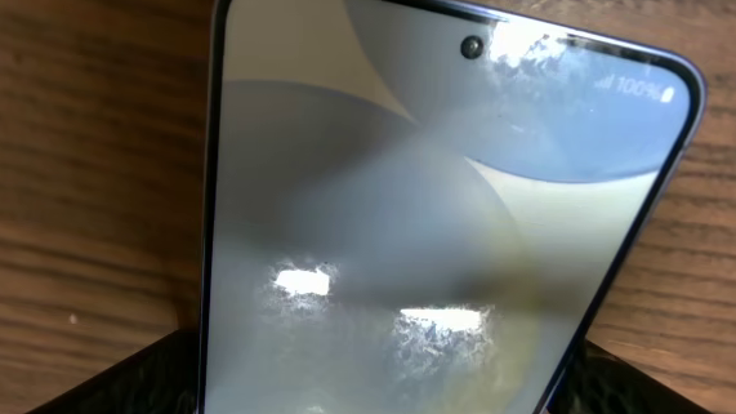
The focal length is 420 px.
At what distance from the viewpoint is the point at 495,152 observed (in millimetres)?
66

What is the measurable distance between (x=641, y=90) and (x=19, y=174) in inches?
4.45

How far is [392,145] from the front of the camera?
66 mm

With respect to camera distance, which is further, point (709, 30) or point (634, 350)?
point (634, 350)

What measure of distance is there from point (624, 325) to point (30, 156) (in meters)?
0.129

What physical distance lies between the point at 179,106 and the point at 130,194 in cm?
2.2

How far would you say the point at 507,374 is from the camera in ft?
0.283

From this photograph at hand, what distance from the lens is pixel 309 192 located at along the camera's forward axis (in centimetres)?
7.0

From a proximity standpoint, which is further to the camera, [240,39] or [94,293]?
[94,293]

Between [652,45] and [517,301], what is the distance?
0.165 ft

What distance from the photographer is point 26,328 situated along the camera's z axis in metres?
0.102

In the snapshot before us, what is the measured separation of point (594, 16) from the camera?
67mm

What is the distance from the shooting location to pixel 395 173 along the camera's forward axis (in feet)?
0.224

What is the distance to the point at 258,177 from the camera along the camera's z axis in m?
0.070

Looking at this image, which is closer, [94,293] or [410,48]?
[410,48]

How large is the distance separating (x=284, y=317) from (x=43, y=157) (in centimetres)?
5.6

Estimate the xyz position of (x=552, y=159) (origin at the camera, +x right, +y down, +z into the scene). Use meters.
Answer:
(0.030, -0.008, 0.067)

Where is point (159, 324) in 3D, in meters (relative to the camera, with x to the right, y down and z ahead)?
(-0.048, 0.027, 0.098)

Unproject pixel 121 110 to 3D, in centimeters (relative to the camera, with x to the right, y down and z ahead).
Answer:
(-4.5, -1.8, 7.7)

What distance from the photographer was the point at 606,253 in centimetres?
7.4

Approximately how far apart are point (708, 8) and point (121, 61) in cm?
9.9
